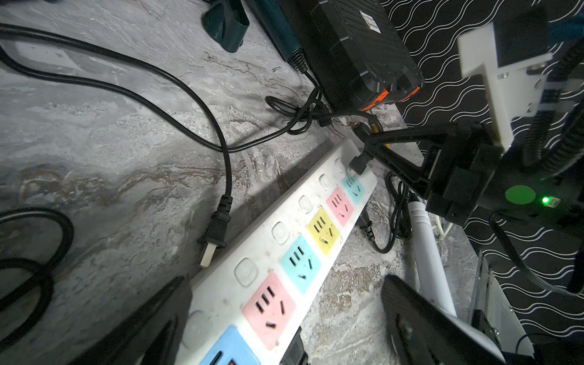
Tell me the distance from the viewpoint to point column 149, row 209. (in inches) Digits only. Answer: 6.0
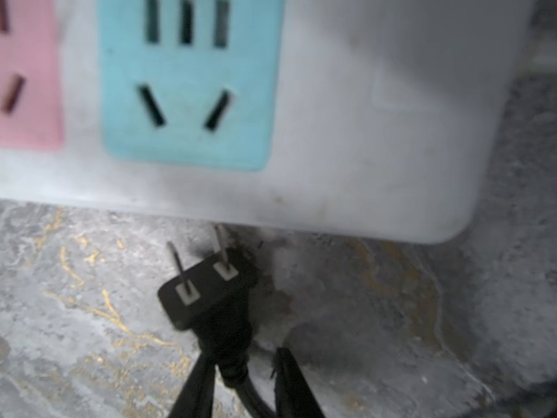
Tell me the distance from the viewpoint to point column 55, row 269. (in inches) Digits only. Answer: 3.5
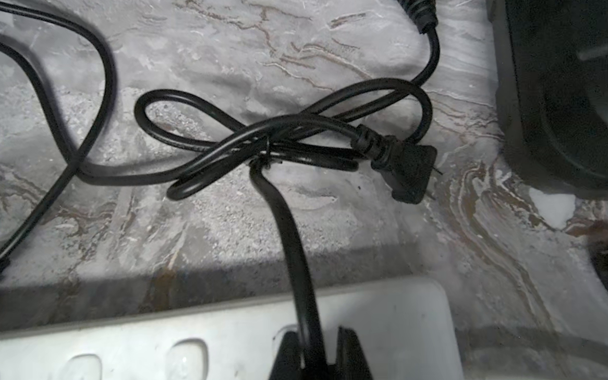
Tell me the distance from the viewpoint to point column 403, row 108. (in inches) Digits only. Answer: 7.4
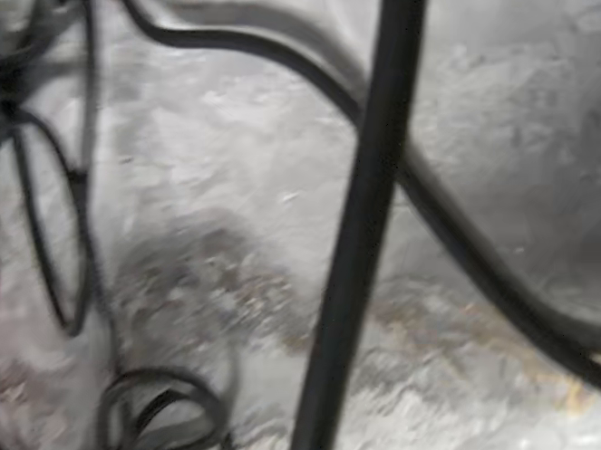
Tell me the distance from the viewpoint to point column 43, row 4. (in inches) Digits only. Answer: 8.9
